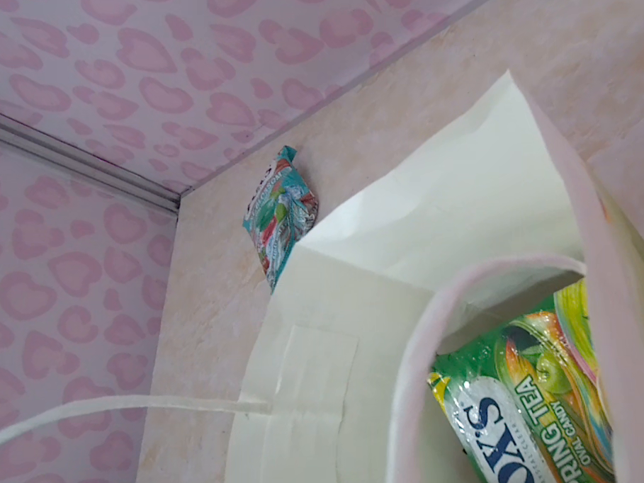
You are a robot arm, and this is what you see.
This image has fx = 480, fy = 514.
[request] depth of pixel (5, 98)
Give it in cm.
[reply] Seen from the camera, pixel (5, 98) lies at a depth of 88.1 cm.
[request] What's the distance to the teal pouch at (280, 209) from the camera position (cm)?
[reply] In camera coordinates, the teal pouch at (280, 209) has a depth of 66.9 cm.
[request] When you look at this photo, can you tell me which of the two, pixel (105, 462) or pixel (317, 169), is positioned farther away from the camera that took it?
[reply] Between pixel (105, 462) and pixel (317, 169), the one lying at greater depth is pixel (105, 462).
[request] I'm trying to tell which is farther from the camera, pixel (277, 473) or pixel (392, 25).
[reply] Comparing how far pixel (277, 473) and pixel (392, 25) are from the camera, the farther is pixel (392, 25).
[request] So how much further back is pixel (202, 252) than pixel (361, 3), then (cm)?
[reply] Pixel (202, 252) is more remote from the camera than pixel (361, 3) by 25.0 cm.
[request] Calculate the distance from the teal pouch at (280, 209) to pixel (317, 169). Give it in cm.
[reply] The 3D distance between the teal pouch at (280, 209) and pixel (317, 169) comes to 8.2 cm.
